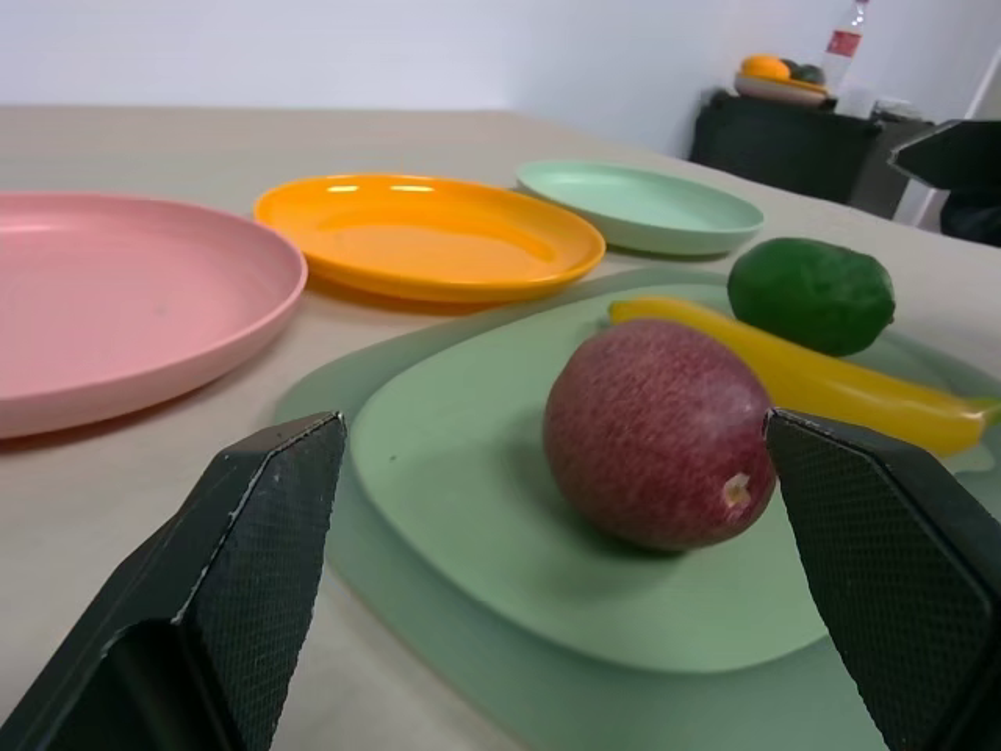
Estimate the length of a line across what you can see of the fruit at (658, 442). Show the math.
Real size ~ 5.6 cm
Opposite edges: (658, 321), (658, 548)
Apparent size = 548 - 321 = 227 px
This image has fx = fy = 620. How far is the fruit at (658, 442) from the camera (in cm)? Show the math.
Distance = focal length * real size / apparent size = 620 * 5.6 / 227 = 15.3 cm
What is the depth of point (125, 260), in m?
0.295
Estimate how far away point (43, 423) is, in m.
0.170
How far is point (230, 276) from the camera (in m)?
0.275
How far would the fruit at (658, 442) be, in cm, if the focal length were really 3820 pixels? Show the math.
Distance = focal length * real size / apparent size = 3820 * 5.6 / 227 = 94.2 cm
